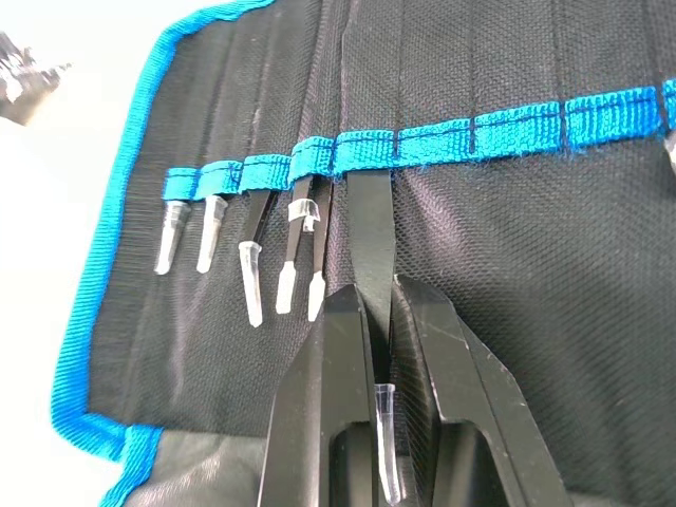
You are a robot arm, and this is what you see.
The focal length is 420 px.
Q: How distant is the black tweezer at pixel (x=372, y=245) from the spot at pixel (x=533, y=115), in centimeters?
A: ~5 centimeters
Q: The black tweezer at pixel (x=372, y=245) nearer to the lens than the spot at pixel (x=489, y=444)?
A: no
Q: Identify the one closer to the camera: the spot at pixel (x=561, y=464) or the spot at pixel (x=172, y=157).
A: The spot at pixel (x=561, y=464) is the nearer one.
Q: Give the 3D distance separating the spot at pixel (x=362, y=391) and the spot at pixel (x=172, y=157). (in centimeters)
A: Looks like 14 centimeters.
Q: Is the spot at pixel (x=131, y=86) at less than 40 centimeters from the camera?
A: yes
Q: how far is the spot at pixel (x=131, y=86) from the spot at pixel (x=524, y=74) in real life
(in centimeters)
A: roughly 15 centimeters
